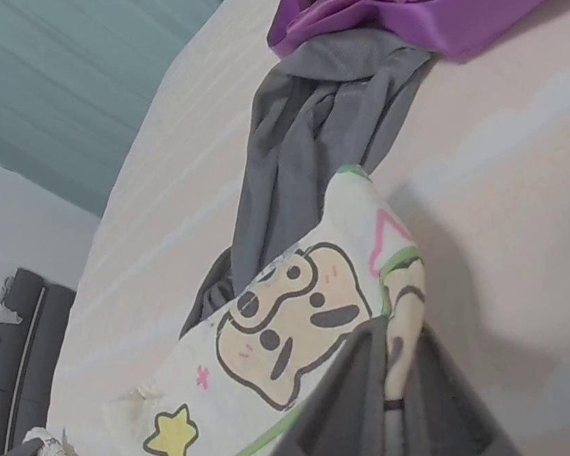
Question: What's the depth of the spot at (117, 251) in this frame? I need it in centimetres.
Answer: About 45.7 centimetres.

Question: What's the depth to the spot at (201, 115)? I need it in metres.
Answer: About 0.403 metres.

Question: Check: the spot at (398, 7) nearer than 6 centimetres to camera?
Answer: No.

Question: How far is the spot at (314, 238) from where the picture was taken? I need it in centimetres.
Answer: About 11.6 centimetres.

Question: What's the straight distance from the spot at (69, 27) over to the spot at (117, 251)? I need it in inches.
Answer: About 52.0 inches.

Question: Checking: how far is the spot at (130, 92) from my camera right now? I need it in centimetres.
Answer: About 151.3 centimetres.

